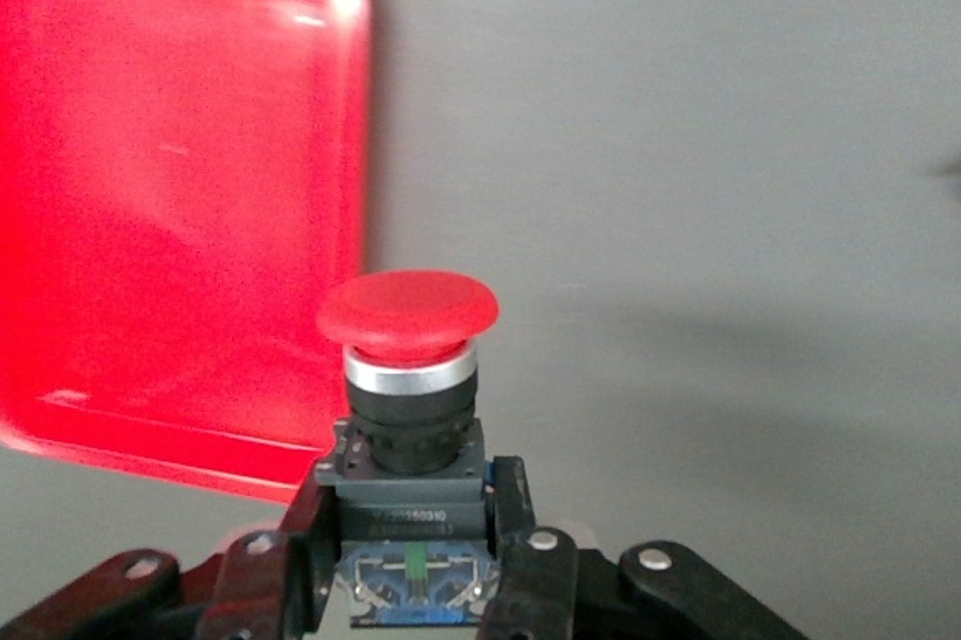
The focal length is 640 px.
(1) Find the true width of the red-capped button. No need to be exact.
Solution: 37 millimeters wide.
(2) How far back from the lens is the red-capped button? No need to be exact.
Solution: Estimated at 129 millimeters.
